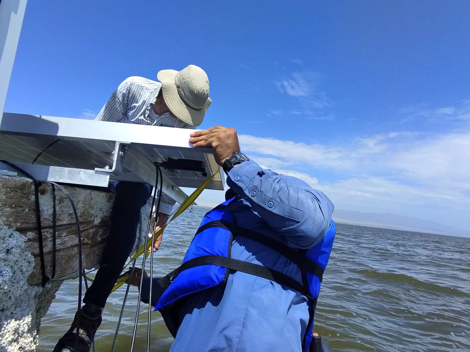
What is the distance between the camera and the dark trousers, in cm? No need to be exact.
127 cm.

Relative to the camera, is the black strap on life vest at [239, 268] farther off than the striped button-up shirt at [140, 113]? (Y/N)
N.

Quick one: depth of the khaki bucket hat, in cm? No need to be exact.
150 cm.

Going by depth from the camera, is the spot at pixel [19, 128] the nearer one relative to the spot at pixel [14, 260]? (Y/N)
N.

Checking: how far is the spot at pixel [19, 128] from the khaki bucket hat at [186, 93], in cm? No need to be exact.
67 cm.

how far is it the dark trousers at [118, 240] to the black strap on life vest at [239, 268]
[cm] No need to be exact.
58 cm.

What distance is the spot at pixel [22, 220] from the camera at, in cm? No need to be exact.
85 cm.

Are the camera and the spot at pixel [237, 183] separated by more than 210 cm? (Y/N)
N.

